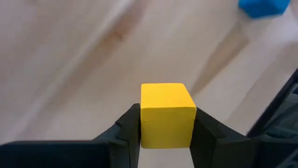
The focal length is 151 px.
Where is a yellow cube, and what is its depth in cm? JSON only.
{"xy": [167, 114], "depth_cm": 8.2}
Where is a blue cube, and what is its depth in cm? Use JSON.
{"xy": [264, 7], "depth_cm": 14.1}
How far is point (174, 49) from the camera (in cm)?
14.5
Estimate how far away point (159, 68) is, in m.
0.144
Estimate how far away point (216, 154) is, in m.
0.061
